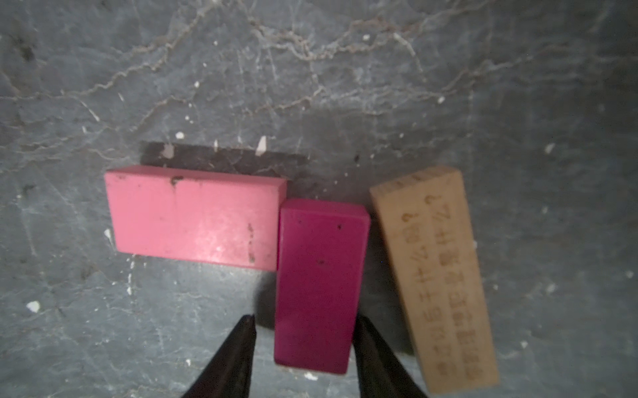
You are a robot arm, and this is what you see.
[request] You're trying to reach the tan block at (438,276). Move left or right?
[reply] Right.
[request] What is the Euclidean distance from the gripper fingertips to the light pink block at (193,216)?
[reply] Around 6.3 cm.
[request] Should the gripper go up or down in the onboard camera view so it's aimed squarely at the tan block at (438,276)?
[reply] Up.
